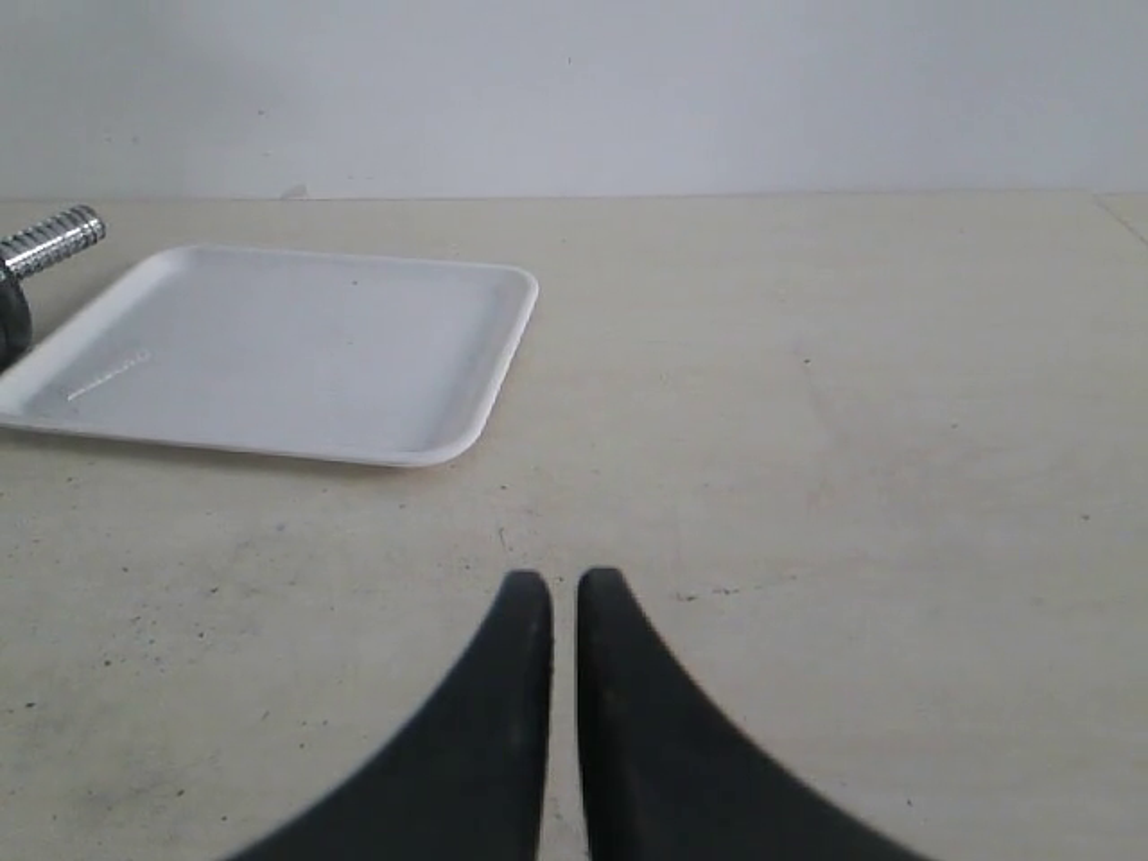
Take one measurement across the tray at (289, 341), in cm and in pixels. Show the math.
Actual size: about 26.4 cm
Edges: (44, 337), (506, 370)
Size in pixels = sqrt((506 - 44)^2 + (370 - 337)^2) = 463 px
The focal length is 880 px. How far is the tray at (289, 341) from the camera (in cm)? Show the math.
Depth = focal length * actual size / size in pixels = 880 * 26.4 / 463 = 50.2 cm
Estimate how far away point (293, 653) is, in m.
0.328
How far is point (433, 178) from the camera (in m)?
0.664
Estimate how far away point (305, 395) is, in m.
0.463
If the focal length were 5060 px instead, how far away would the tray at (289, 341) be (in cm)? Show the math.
Depth = focal length * actual size / size in pixels = 5060 * 26.4 / 463 = 288.5 cm
